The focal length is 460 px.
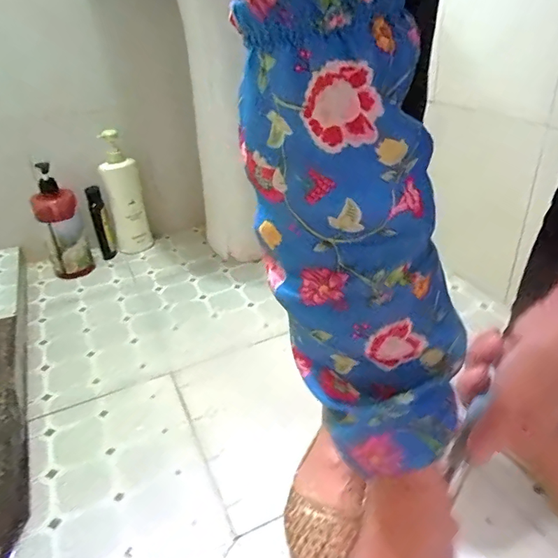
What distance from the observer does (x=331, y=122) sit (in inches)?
7.41

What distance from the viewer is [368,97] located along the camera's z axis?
184 mm

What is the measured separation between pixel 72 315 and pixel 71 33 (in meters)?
0.693

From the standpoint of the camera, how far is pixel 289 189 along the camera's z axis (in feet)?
0.710

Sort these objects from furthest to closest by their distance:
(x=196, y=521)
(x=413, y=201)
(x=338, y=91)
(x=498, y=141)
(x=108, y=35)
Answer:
(x=108, y=35), (x=498, y=141), (x=196, y=521), (x=413, y=201), (x=338, y=91)

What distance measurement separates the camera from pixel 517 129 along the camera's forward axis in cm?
67.7

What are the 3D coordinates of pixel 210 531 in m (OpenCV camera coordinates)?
(-0.075, 0.277, 0.507)

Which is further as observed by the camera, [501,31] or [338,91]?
[501,31]

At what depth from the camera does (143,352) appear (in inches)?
30.11

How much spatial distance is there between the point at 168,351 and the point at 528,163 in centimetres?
63.5

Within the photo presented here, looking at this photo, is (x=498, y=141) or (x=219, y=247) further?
(x=219, y=247)

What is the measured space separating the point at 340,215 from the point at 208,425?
0.500 meters

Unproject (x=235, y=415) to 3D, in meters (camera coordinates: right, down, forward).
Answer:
(-0.062, 0.192, 0.651)

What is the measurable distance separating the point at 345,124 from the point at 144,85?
1.005 m

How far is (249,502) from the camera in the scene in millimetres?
537

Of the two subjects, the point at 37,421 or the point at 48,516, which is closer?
the point at 48,516

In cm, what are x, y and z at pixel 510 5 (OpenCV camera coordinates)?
(31.1, -36.7, 61.8)

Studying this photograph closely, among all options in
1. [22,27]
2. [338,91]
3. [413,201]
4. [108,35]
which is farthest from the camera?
[108,35]

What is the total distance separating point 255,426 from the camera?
634 millimetres

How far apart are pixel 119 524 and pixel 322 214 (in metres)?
0.471

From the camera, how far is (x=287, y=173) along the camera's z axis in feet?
0.704

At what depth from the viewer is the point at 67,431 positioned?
0.628m

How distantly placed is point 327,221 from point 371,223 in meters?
0.021
